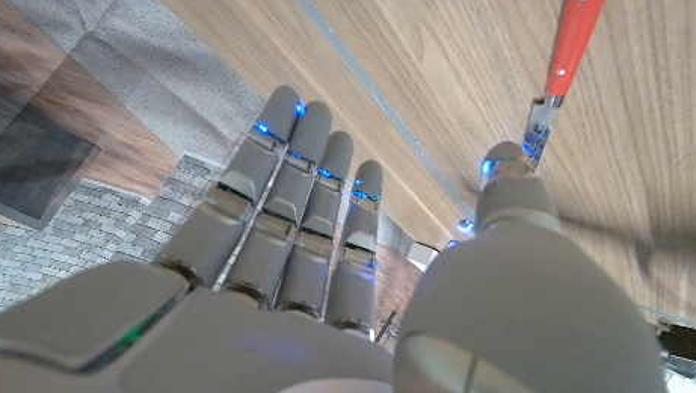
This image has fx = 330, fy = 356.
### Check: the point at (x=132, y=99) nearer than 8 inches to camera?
No

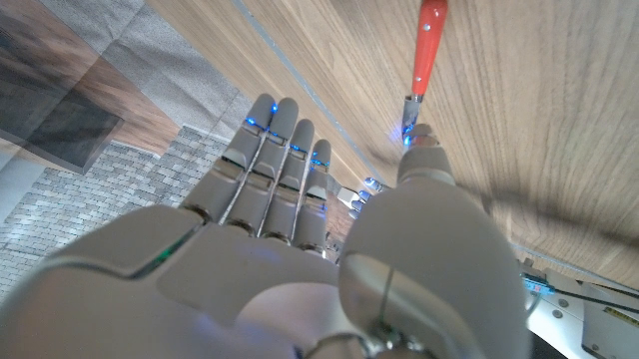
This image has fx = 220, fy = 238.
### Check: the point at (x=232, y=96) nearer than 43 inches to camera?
Yes

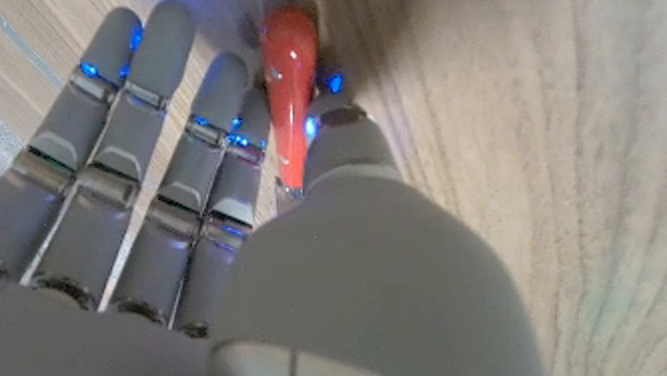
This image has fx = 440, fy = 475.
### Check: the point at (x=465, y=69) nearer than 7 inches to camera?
Yes

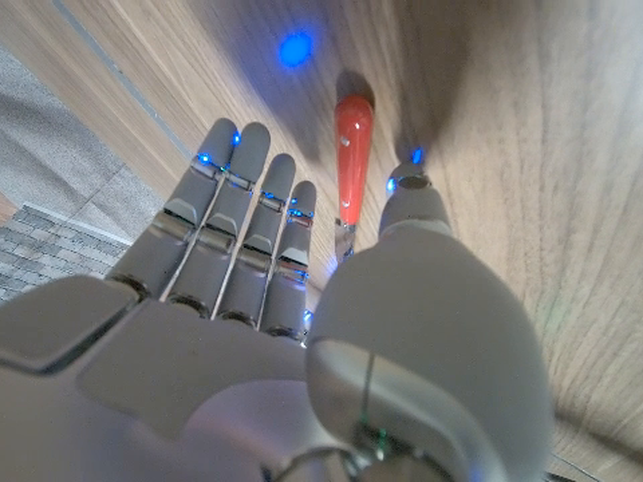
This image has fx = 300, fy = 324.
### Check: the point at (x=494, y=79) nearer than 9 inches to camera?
Yes

